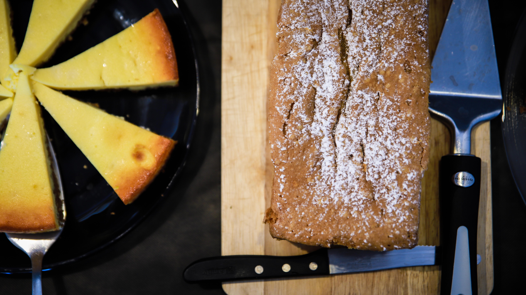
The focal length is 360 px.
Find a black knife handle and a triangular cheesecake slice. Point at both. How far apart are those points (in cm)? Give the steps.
Black knife handle: at (259, 265), depth ≈ 27.0 cm
Triangular cheesecake slice: at (120, 61), depth ≈ 28.4 cm
Gap across the image ≈ 19.3 cm
Depth gap = 28.4 − 27.0 = 1.4 cm
Distance = √(gap across the image² + depth gap²) = √(19.3² + 1.4²) = 19.4 cm
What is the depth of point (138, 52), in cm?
28.0
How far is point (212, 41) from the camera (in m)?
0.309
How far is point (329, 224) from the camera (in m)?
0.234
